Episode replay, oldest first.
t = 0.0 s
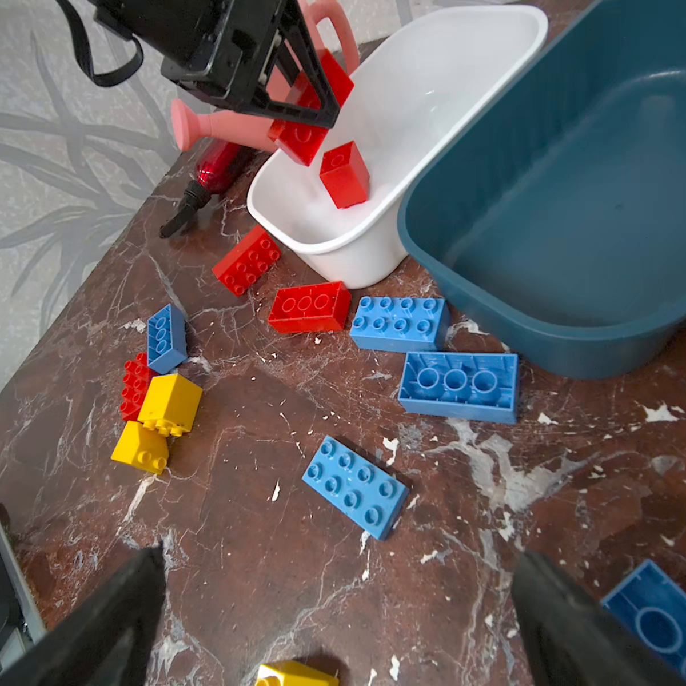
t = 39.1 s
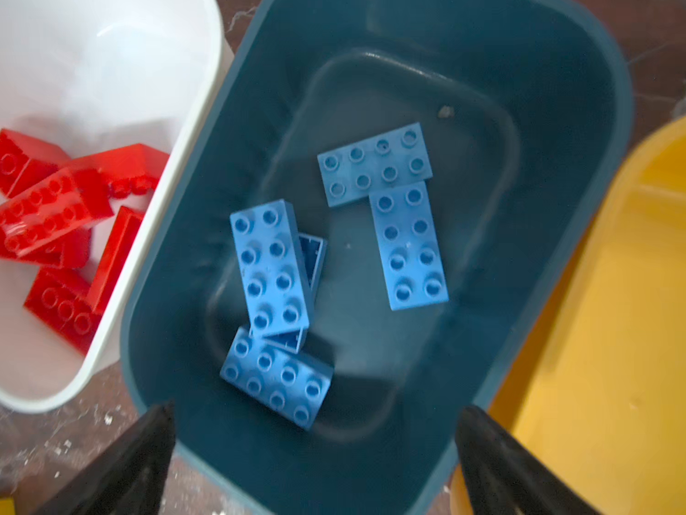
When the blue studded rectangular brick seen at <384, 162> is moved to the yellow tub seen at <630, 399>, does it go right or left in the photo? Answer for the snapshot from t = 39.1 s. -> right
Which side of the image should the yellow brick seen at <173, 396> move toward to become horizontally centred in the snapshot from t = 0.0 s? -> right
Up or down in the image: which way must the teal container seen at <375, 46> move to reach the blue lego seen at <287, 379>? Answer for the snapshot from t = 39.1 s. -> down
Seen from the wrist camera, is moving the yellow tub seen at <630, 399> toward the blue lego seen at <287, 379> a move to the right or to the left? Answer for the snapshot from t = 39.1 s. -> left
